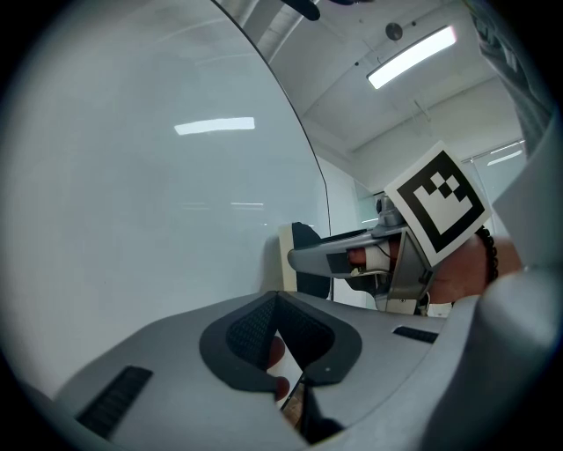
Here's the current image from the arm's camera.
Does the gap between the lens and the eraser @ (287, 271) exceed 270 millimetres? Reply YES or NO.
NO.
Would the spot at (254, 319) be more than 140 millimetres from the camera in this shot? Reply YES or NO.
NO.
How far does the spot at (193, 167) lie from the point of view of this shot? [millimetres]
88 millimetres.
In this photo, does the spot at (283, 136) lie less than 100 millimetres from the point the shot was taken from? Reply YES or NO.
NO.
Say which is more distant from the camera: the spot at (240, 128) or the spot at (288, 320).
The spot at (240, 128).
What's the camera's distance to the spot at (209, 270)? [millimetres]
97 millimetres.
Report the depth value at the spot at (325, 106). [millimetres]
1635 millimetres.
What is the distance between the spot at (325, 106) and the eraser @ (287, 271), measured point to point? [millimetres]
2559 millimetres.
